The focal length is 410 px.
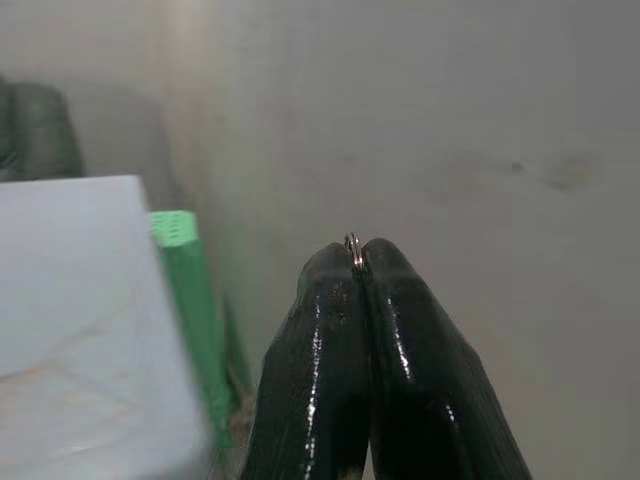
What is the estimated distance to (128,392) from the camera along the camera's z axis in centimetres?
28.1

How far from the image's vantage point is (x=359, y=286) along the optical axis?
0.08 metres

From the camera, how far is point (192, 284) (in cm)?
84.3

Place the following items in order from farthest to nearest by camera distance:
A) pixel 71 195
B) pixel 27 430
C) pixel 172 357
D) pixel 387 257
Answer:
pixel 71 195, pixel 172 357, pixel 27 430, pixel 387 257

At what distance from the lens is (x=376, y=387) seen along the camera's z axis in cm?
6.4

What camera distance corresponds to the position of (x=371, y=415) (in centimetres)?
6.5

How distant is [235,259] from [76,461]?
2.293ft

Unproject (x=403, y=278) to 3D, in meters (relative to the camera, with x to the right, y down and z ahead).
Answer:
(0.016, 0.008, 0.075)

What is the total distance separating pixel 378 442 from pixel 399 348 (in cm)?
1.7

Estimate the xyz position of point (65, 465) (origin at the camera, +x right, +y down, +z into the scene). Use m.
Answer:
(-0.141, 0.130, 0.228)

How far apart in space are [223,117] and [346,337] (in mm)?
887

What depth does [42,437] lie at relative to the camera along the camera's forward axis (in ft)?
0.81

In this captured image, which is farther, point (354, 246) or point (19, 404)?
point (19, 404)

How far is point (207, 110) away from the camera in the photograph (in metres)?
0.95

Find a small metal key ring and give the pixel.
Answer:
[353, 245]

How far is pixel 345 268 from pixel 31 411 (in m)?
0.28

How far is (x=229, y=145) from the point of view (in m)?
0.88

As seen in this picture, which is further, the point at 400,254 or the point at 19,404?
the point at 19,404
